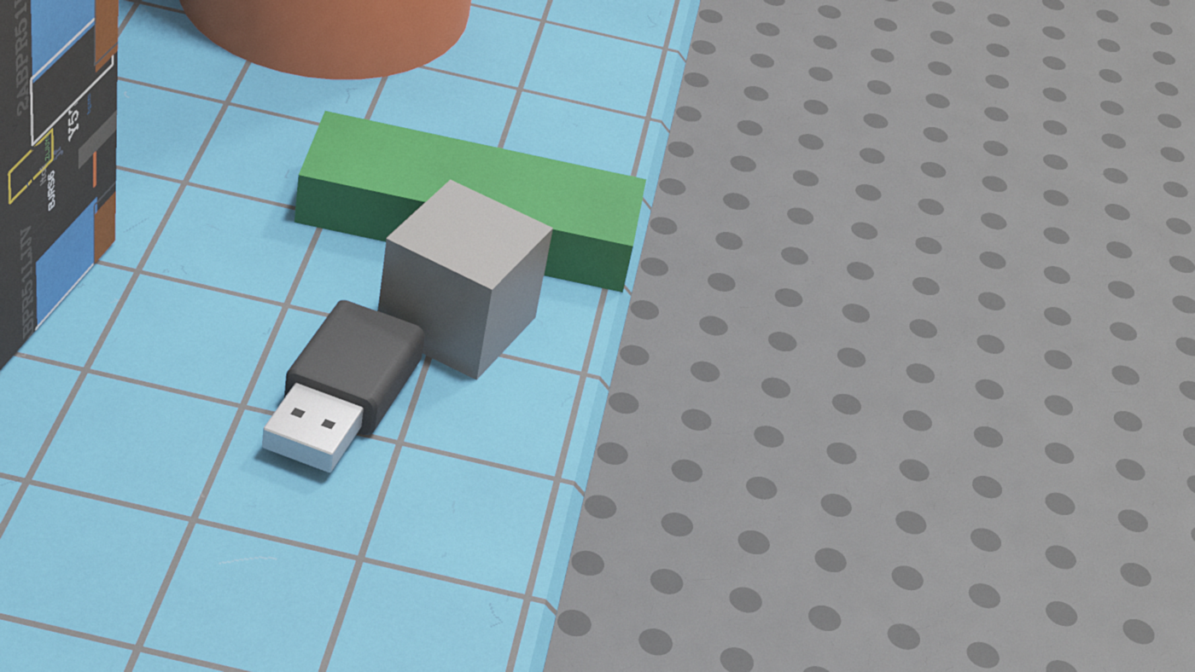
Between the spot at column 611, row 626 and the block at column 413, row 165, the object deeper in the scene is the spot at column 611, row 626.
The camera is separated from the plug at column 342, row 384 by 334mm.
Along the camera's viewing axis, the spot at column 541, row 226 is 354mm out.
